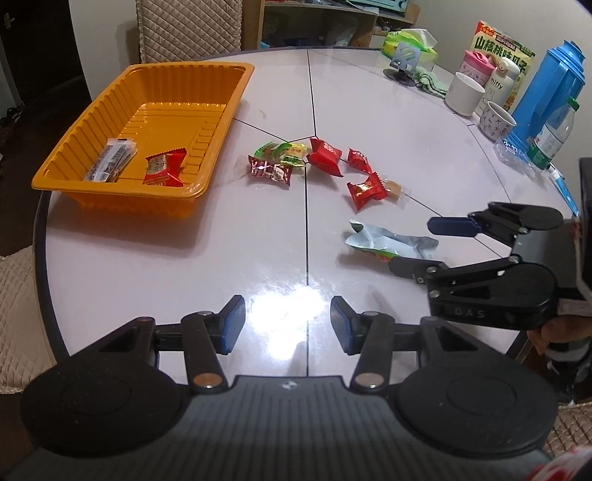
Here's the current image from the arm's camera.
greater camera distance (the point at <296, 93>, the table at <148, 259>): The point at <296, 93>
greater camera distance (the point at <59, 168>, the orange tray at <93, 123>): The orange tray at <93, 123>
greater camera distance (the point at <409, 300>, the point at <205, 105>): The point at <205, 105>
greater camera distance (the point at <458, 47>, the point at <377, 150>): The point at <458, 47>
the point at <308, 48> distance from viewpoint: 597 mm
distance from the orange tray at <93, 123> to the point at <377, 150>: 406 mm
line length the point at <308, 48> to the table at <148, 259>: 643 mm
